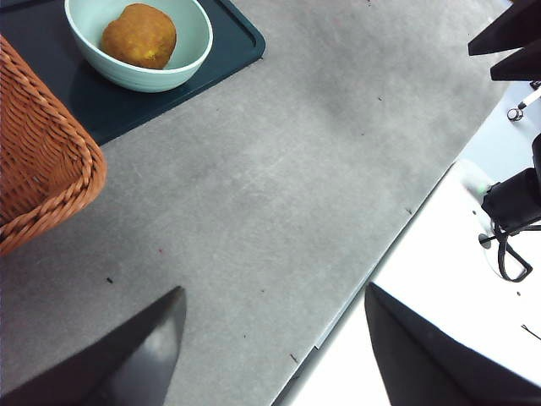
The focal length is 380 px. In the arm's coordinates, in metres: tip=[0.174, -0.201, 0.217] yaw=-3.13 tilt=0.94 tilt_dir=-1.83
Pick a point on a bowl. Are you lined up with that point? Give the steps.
Bowl: at (89, 16)
Spot straight below the gripper: (188, 373)
Offset right in the image ≈ -0.127 m
Offset up in the image ≈ 0.281 m
Image right, in the arm's axes = (cos(yaw), sin(yaw)) = (cos(-3.13), sin(-3.13)) = (-1.000, -0.012)
Image up, in the arm's axes = (-sin(yaw), cos(yaw)) = (0.012, -1.000)
Move = offset right × image right + offset up × image up = -0.127 × (-1.000, -0.012) + 0.281 × (0.012, -1.000) = (0.130, -0.279) m
Goal = tip + move = (0.174, -0.201) + (0.130, -0.279) = (0.304, -0.480) m
Length of the move = √(0.130² + (-0.279)²) = 0.308 m
Lined up (within 0.02 m)? 0.308 ≥ 0.02, so no
